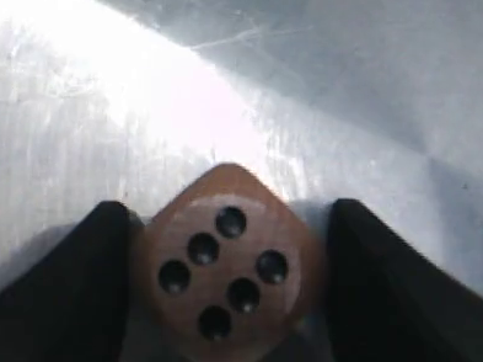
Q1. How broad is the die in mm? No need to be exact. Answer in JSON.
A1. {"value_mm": 30}

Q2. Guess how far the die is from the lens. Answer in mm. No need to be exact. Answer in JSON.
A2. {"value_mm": 104}

